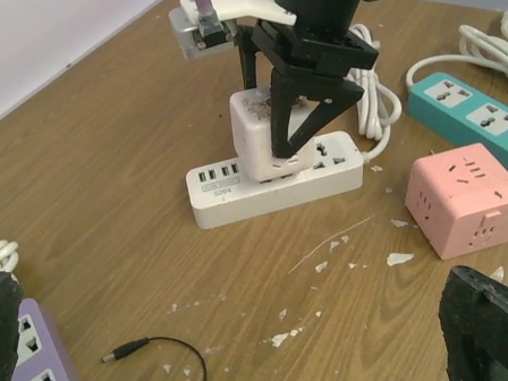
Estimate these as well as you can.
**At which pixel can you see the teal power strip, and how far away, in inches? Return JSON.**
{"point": [499, 119], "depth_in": 16}

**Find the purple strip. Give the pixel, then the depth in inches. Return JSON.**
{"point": [34, 371], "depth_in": 12}

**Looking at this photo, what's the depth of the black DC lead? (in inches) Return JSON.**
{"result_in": 13}

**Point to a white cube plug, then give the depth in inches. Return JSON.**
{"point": [259, 136], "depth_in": 13}

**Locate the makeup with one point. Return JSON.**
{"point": null}

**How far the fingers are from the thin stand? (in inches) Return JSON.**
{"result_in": null}

